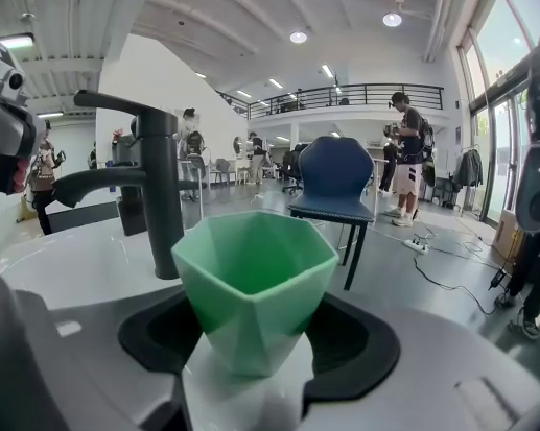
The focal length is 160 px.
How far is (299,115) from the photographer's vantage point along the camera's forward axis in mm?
5326

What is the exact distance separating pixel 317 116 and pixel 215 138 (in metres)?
3.660

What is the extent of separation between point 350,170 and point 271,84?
26.578 feet

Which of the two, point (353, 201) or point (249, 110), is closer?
point (353, 201)

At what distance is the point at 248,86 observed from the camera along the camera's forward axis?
6.628 meters

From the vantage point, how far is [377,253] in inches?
46.22

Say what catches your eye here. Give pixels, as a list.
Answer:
- cup (252, 269)

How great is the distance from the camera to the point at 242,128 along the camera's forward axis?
197.37 inches

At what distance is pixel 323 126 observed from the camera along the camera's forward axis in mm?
5710

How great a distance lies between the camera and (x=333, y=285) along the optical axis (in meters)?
0.859

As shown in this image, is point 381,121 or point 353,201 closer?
point 353,201

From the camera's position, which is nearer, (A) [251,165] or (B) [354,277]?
(B) [354,277]

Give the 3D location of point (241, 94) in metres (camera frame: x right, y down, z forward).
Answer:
(-1.373, -6.370, 6.964)

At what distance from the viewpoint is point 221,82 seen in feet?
21.113

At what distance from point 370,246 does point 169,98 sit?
14.665 feet

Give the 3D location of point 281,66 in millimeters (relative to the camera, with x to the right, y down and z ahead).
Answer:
(644, -6513, 5354)

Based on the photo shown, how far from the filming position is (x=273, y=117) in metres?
5.833

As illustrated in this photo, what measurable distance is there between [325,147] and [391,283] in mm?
954
